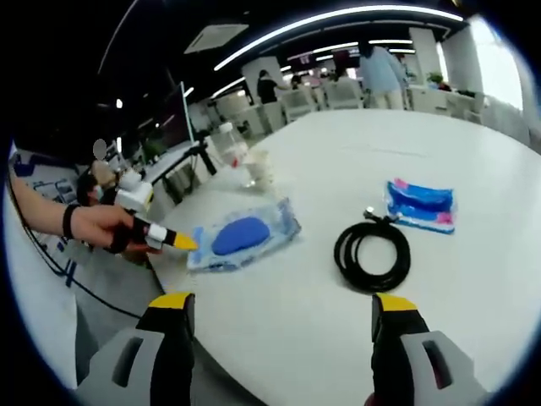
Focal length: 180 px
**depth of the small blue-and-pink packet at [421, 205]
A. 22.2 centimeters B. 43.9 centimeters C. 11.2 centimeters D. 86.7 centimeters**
A

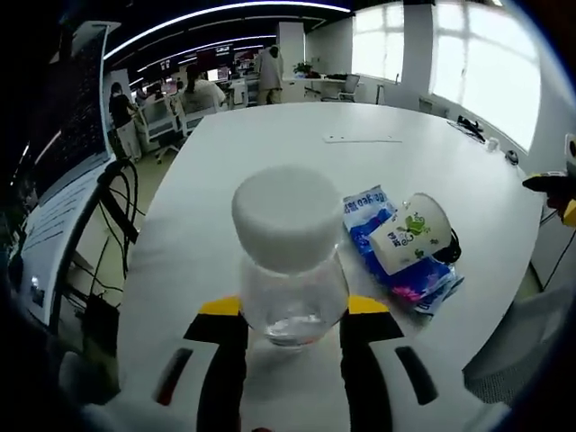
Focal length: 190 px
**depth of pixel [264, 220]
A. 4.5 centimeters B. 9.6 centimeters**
A

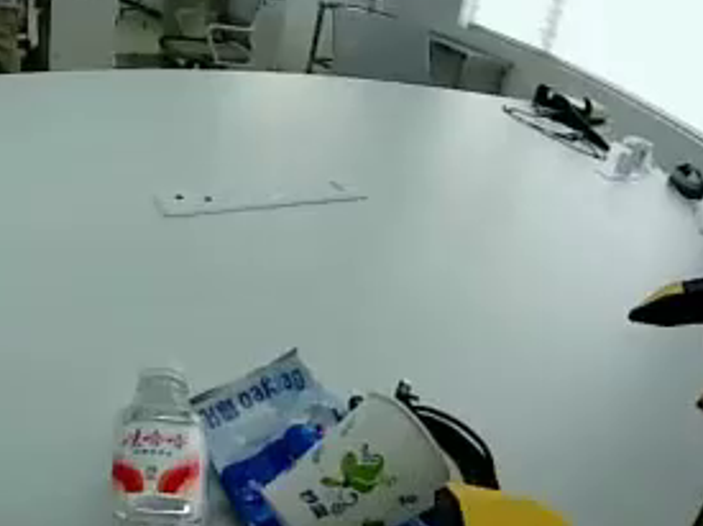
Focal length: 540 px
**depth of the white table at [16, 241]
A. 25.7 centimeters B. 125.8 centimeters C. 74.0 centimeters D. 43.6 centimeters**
D

